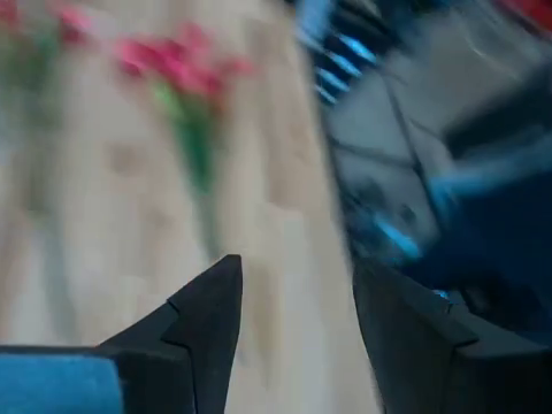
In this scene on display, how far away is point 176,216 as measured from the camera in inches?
13.56

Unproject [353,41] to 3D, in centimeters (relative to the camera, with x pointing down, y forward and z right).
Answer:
(-32.4, 73.4, 15.2)

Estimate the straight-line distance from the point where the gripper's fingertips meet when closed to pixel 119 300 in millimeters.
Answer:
224

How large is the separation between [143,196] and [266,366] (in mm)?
187

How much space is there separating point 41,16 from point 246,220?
11.59 inches

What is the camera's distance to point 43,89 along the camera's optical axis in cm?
33.5

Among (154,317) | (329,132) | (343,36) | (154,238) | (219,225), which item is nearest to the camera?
(154,317)

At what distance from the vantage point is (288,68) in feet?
1.81

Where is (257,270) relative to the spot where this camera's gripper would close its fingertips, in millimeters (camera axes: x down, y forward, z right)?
(42, 251, -26)

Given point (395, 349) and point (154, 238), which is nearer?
point (395, 349)

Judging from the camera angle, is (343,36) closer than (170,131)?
No

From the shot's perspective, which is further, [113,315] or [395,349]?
[113,315]

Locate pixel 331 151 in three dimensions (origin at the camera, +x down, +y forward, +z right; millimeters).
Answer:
(-76, 510, 75)

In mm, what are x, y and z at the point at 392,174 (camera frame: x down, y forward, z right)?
(-185, 2121, 658)

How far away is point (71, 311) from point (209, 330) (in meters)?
0.25

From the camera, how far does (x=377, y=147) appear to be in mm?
2122

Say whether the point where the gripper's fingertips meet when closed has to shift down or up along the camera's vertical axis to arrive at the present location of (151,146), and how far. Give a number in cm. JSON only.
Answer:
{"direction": "up", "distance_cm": 8.0}

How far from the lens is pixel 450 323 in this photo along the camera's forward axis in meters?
0.07

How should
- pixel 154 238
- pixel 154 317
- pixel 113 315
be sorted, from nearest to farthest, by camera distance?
pixel 154 317, pixel 113 315, pixel 154 238

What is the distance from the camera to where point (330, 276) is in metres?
0.40

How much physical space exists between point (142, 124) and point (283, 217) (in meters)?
0.18

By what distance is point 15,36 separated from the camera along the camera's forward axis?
1.133 ft

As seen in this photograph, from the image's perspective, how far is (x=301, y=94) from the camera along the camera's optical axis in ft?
1.76

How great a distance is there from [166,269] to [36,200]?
115 mm

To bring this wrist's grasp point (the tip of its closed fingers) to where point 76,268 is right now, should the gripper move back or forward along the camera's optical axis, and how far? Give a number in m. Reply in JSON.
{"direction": "forward", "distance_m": 0.170}

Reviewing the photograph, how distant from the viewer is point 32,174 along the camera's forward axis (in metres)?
0.30

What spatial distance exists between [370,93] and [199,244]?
228.8cm
